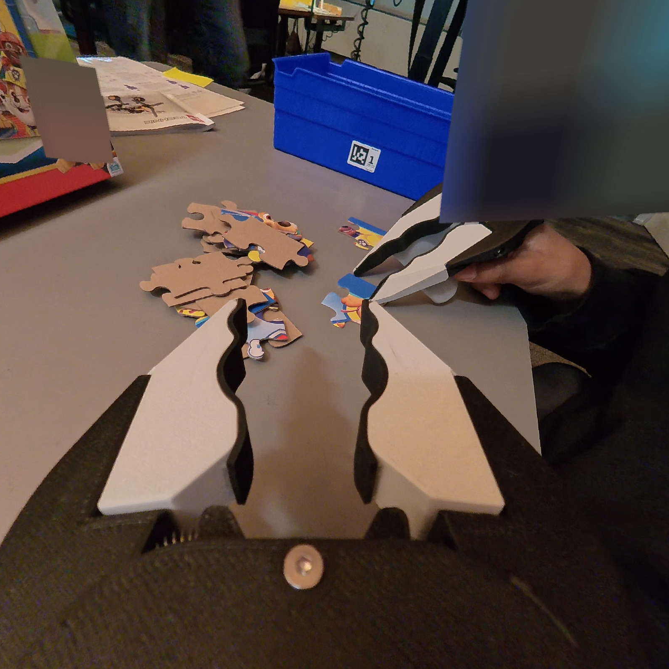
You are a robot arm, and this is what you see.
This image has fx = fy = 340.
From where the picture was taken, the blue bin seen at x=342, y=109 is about 43 centimeters away.
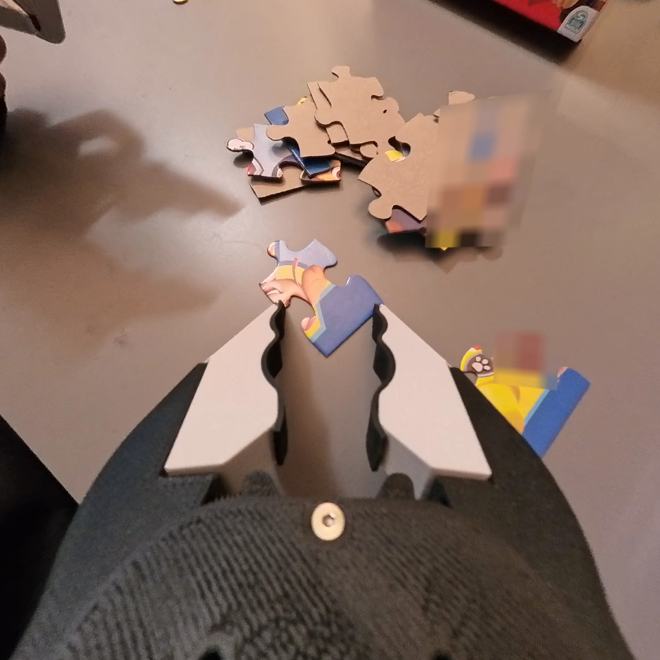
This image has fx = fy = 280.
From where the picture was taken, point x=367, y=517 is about 5 centimeters away.
